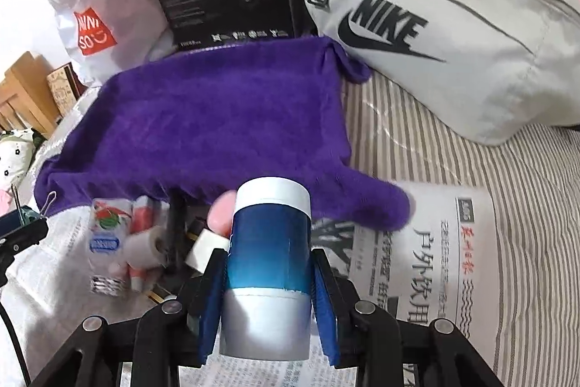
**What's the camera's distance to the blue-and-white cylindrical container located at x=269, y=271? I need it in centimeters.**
Approximately 9.0 cm.

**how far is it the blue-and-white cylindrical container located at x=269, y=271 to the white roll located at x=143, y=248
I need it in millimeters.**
Straight line: 127 mm.

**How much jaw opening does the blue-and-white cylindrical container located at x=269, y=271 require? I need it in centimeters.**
Somewhere near 3.1 cm.

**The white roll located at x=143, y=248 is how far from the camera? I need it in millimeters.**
Estimated at 176 mm.

